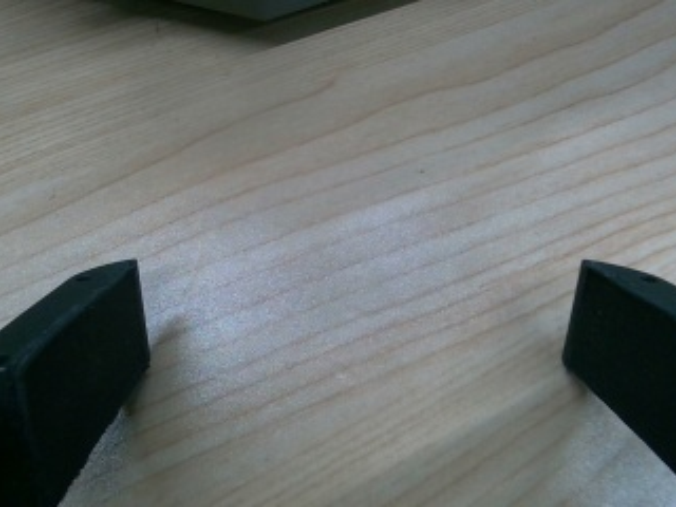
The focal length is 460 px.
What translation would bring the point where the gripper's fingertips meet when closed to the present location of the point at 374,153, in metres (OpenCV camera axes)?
(0.007, -0.033, 0.003)

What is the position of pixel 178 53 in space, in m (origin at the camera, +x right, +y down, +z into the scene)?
(-0.047, -0.058, 0.131)

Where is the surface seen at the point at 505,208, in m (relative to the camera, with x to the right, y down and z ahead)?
(0.040, -0.011, 0.111)

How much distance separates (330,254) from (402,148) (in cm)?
3.6

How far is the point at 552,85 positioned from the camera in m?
0.132

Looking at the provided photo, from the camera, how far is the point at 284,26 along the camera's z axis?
13.8cm

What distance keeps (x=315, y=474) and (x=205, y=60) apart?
112mm

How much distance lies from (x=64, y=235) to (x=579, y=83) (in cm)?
14.1

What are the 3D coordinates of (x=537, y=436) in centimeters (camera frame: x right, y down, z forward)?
(3.7, 3.4, 8.7)

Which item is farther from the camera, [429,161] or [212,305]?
[429,161]

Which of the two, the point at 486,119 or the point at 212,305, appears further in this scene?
the point at 486,119

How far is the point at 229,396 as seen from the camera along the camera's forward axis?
3.42 inches

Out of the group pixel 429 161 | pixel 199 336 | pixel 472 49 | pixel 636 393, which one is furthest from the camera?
pixel 472 49

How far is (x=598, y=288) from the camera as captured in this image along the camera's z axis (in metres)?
0.077

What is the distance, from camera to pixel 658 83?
134 millimetres

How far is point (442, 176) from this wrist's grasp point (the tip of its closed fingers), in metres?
0.035

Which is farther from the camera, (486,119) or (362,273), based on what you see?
(486,119)

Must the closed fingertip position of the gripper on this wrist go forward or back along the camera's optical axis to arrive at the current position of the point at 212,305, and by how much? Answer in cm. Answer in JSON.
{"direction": "back", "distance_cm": 1.9}

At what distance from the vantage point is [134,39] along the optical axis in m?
0.133

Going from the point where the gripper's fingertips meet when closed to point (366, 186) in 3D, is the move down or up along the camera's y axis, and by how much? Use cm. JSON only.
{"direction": "up", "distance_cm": 2.4}

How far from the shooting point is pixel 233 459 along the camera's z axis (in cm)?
8.2

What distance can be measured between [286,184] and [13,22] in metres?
0.105

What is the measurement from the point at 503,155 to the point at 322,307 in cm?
6.2

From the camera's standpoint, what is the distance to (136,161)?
0.366 feet

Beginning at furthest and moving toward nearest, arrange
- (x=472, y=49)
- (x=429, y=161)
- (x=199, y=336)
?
(x=472, y=49) > (x=429, y=161) > (x=199, y=336)

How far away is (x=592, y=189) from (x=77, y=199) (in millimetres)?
125

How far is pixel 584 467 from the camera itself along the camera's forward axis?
0.085 metres
